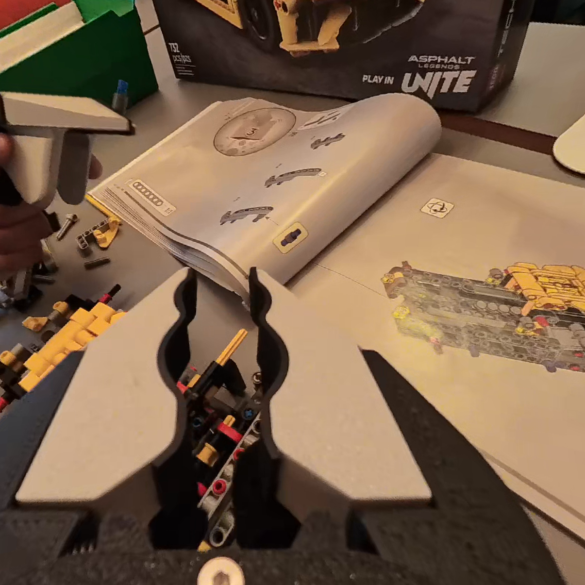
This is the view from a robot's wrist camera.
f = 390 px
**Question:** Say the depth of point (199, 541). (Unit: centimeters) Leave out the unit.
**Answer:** 15.2

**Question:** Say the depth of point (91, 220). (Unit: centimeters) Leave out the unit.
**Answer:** 36.1

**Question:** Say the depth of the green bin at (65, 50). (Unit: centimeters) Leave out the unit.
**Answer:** 41.3

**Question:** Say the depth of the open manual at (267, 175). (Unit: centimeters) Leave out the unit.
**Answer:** 31.2

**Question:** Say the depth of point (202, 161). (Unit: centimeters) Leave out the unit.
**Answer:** 38.5

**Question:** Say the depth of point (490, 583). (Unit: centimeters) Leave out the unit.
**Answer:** 5.6

